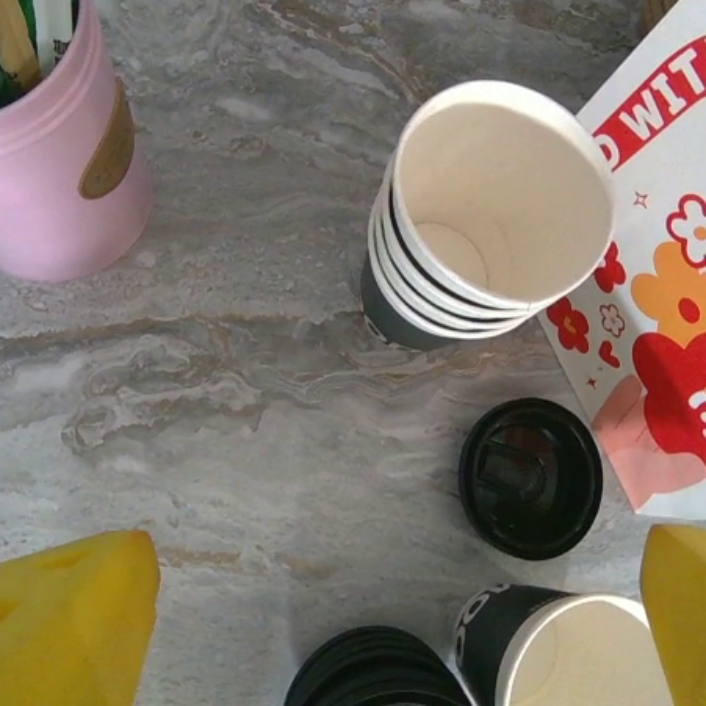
To centre the pink cup seen at (41, 182) in view, should the wrist camera pan right or left?
=> left
If I put my fingers on the right side of the black lid seen at (531, 470), from the camera's view, are they between the black lid seen at (531, 470) and the pink cup seen at (41, 182)?
=> no
Suppose a hand presses on the camera-view right side of the black lid seen at (531, 470) and shoves it sideways; will the black lid seen at (531, 470) go away from the gripper or toward the gripper?
=> toward the gripper
At a constant speed, which of the black lid seen at (531, 470) or the pink cup seen at (41, 182) would the camera reach sooner if heading straight for it?
=> the pink cup
